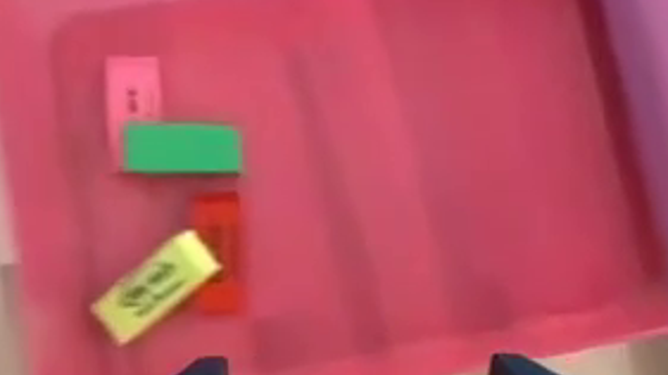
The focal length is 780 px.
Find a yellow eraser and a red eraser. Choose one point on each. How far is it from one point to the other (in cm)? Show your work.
Yellow eraser: at (150, 290), depth ≈ 30.8 cm
Red eraser: at (215, 207), depth ≈ 31.9 cm
Gap across the image ≈ 4.2 cm
Depth gap = 31.9 - 30.8 = 1.1 cm
Total distance = √(gap across the image² + depth gap²) = √(4.2² + 1.1²) = 4.3 cm
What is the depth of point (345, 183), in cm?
33.2
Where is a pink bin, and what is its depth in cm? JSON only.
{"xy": [419, 15], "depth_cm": 34.6}
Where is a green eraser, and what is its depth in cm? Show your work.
Location: (167, 148)
Opposite edges: (124, 148), (241, 148)
Size in the image = 241 - 124 = 117 px
True size ≈ 4.7 cm
Depth = focal length · true size / size in the image = 780 · 4.7 / 117 = 31.3 cm
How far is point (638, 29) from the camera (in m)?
0.324
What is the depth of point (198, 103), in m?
0.331
